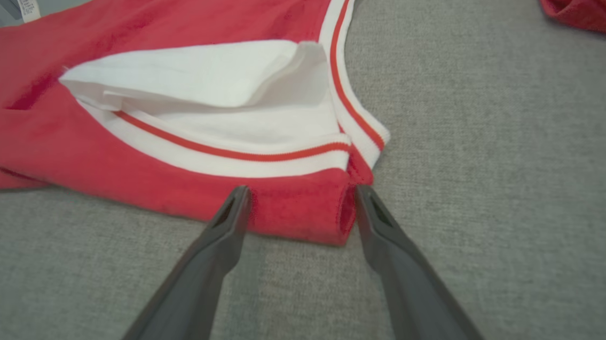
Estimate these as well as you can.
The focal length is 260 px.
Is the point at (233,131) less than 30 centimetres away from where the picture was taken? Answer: Yep
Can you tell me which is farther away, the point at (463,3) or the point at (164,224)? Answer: The point at (463,3)
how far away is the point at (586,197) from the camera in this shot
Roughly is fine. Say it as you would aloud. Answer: Ten centimetres
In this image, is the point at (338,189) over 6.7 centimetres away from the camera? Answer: Yep
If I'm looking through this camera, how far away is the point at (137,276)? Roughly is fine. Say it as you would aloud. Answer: Eleven centimetres
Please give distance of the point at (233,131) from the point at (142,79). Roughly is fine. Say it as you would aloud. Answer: Five centimetres
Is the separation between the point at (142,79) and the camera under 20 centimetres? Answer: Yep
